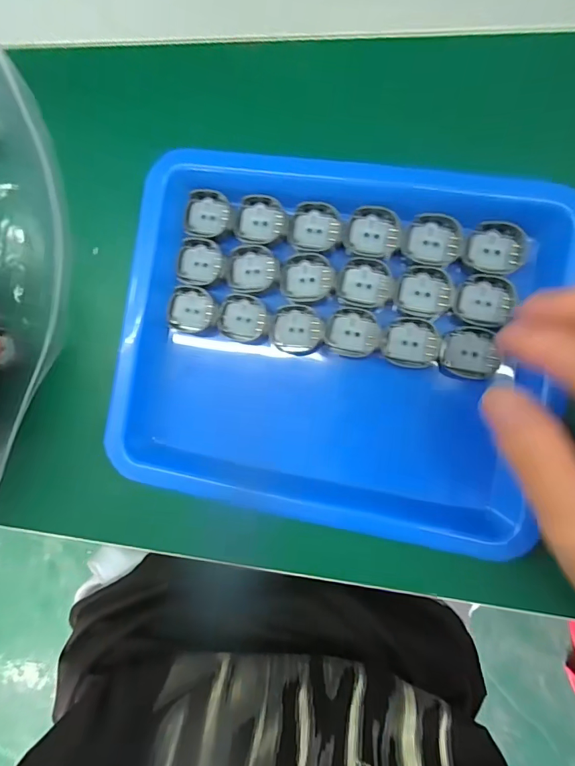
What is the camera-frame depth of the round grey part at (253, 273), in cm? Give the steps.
Edge pixels: (228, 270), (279, 270)
Real size parallel to the image plane ≈ 2.8 cm
Size in pixels = 279 - 228 = 51 px
Focal length ≈ 440 px
Distance from the camera = focal length × real size / size in pixels = 440 × 2.8 / 51 = 24.2 cm
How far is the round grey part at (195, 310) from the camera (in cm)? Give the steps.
Edge pixels: (168, 310), (217, 310)
Real size parallel to the image plane ≈ 2.7 cm
Size in pixels = 217 - 168 = 49 px
Distance from the camera = focal length × real size / size in pixels = 440 × 2.7 / 49 = 24.2 cm
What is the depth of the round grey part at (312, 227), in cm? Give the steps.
Edge pixels: (289, 227), (342, 227)
Real size parallel to the image plane ≈ 2.8 cm
Size in pixels = 342 - 289 = 53 px
Distance from the camera = focal length × real size / size in pixels = 440 × 2.8 / 53 = 23.2 cm
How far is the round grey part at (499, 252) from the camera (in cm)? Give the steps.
Edge pixels: (464, 249), (527, 249)
Real size parallel to the image plane ≈ 3.1 cm
Size in pixels = 527 - 464 = 63 px
Distance from the camera = focal length × real size / size in pixels = 440 × 3.1 / 63 = 21.7 cm
